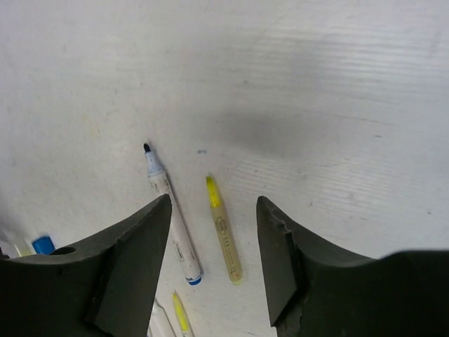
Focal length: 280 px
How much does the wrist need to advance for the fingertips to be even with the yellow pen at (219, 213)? Approximately 3.9 centimetres.
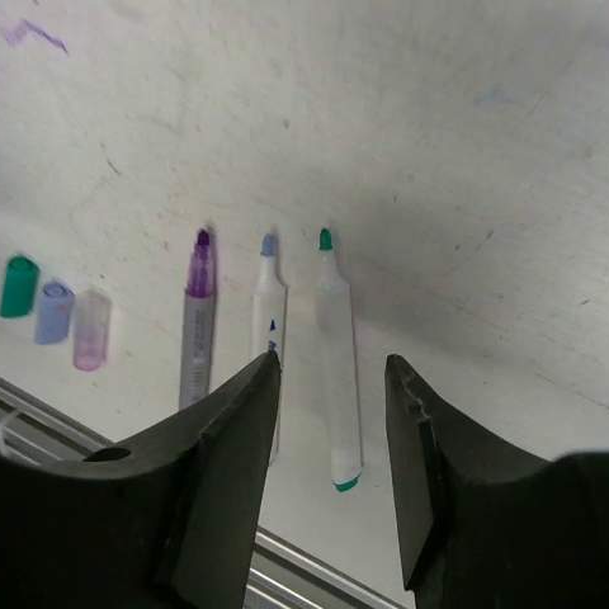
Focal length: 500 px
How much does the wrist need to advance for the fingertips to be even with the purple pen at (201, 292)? Approximately 4.1 centimetres.
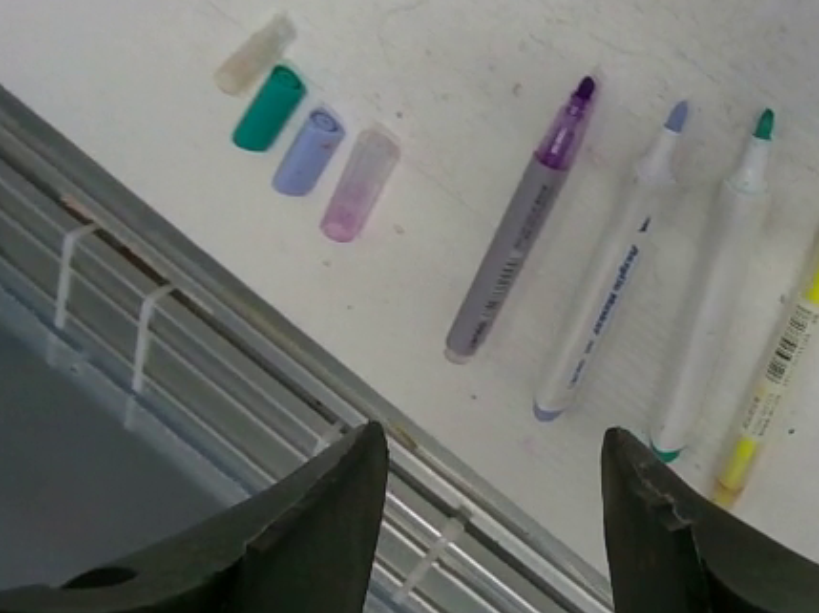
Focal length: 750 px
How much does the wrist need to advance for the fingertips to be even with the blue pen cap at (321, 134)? Approximately 12.5 centimetres.
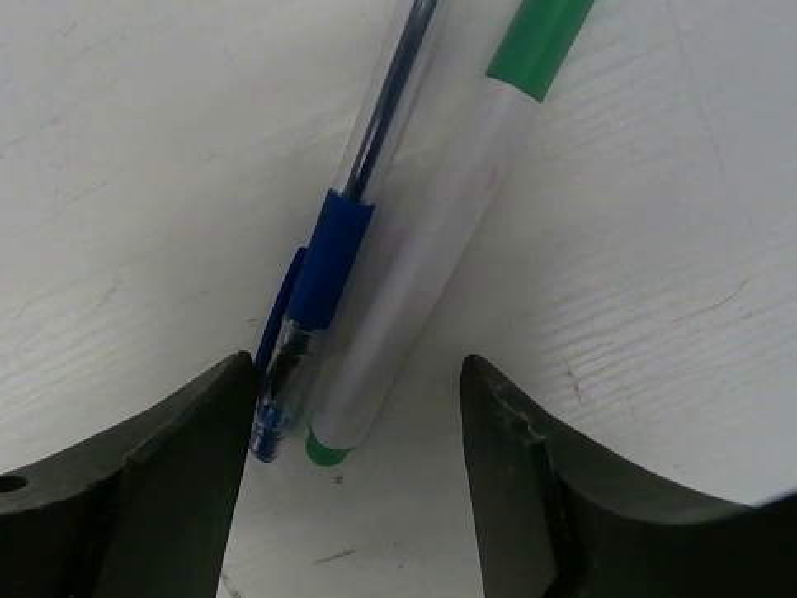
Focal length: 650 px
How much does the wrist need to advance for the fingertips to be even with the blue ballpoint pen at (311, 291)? Approximately 0.9 centimetres.
